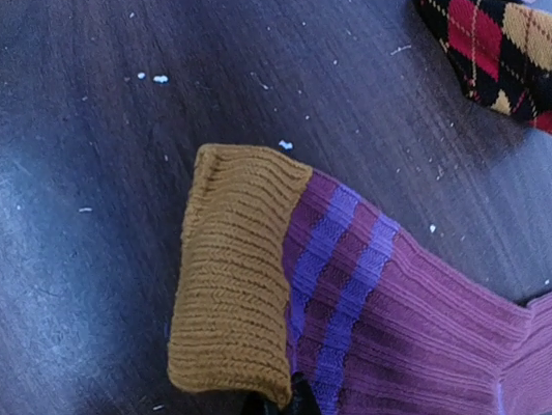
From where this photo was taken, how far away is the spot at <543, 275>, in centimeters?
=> Around 16.6 centimeters.
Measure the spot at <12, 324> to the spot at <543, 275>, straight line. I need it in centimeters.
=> Somewhere around 25.4 centimeters.
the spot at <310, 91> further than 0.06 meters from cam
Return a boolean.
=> True
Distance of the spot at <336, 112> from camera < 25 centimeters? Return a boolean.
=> True
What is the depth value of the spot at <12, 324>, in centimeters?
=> About 8.2 centimeters from the camera.
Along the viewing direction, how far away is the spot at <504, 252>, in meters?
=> It's 0.155 meters away.
